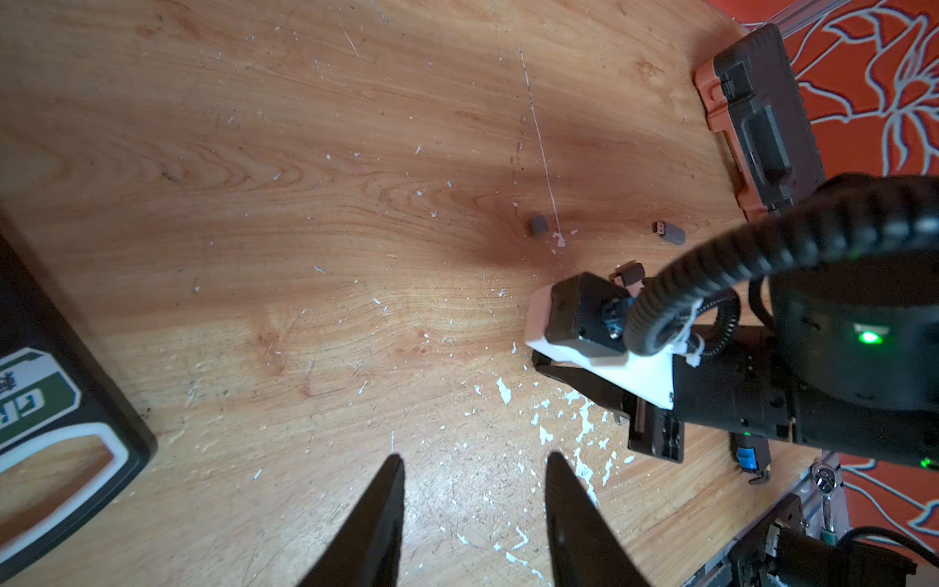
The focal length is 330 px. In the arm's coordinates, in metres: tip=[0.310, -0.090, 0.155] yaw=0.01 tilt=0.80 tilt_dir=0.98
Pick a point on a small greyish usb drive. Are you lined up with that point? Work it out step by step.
Small greyish usb drive: at (670, 234)
Spot straight below the gripper: (369, 400)
Gap right in the picture ~ 0.340 m
Gap up in the picture ~ 0.151 m
Picture right, in the arm's axes = (cos(yaw), sin(yaw)) = (cos(0.01), sin(0.01)) = (1.000, 0.010)
Picture up, in the arm's axes = (-sin(yaw), cos(yaw)) = (-0.010, 1.000)
Move = gap right * picture right + gap up * picture up = 0.340 * (1.000, 0.010) + 0.151 * (-0.010, 1.000) = (0.338, 0.154) m
New position = tip + move = (0.310, -0.090) + (0.338, 0.154) = (0.648, 0.064) m
Length of the move = sqrt(0.338**2 + 0.154**2) = 0.371 m
Lined up (within 0.02 m)? 0.371 >= 0.02, so no
